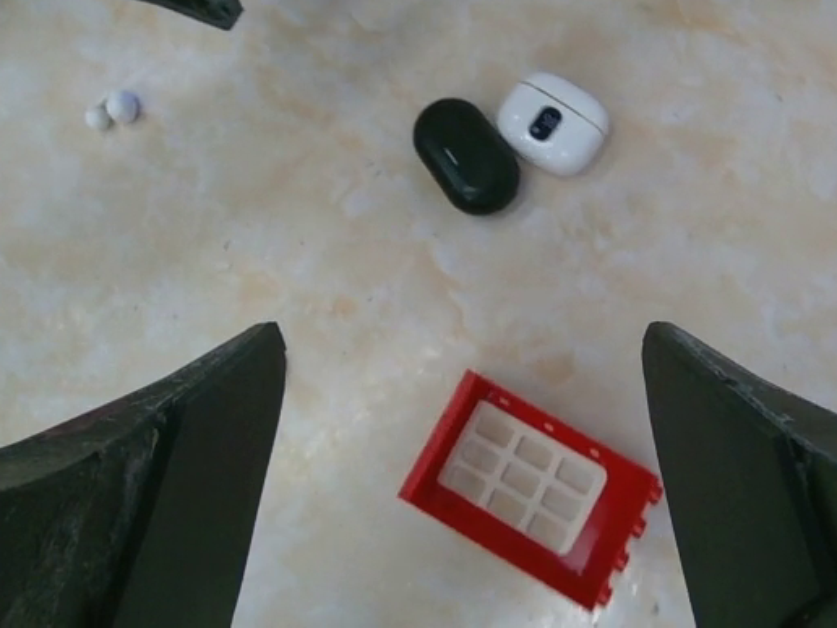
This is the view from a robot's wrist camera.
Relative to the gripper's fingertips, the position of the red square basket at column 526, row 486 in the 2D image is lower.
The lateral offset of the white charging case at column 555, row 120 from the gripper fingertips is 4.1 cm right.
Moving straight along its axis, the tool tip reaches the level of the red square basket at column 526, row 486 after 4.7 cm.
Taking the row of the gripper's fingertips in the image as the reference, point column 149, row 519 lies below it.
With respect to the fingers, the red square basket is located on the right.
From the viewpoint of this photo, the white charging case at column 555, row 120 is 35.1 cm away.
